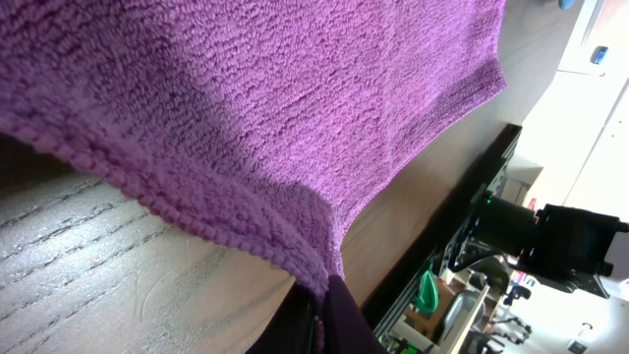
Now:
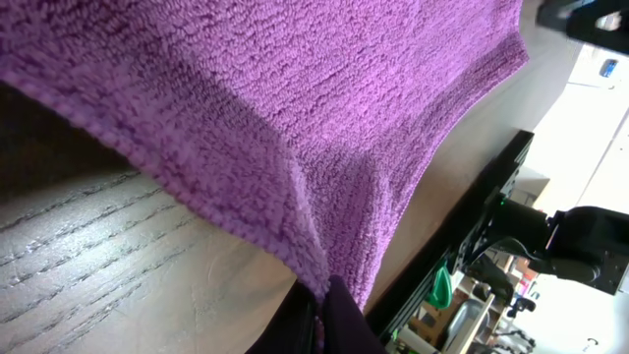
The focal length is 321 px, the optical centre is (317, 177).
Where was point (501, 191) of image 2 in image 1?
[488, 188]
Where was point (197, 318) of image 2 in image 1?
out of view
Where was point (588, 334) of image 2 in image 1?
[582, 319]
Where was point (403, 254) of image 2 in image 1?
[385, 260]
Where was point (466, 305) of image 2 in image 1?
[461, 296]
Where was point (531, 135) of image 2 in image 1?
[519, 128]
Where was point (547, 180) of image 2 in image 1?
[541, 169]
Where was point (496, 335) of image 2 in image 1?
[493, 323]
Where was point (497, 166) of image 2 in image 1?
[484, 162]
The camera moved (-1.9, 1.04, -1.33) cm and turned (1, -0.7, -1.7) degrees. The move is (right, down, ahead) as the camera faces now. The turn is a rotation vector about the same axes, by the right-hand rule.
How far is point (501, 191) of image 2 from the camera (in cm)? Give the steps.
Same point in image 1: (488, 188)
Lens distortion: small
Corrected for the turn = (488, 188) rotated by (-1, 0.7, 1.7) degrees = (493, 199)
Disparity in x = 493 - 501 = -8 px, too small to triangulate
Depth: about 42.8 cm
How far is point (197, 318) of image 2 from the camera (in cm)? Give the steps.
Same point in image 1: out of view, so can't triangulate
Depth: about 13.5 cm
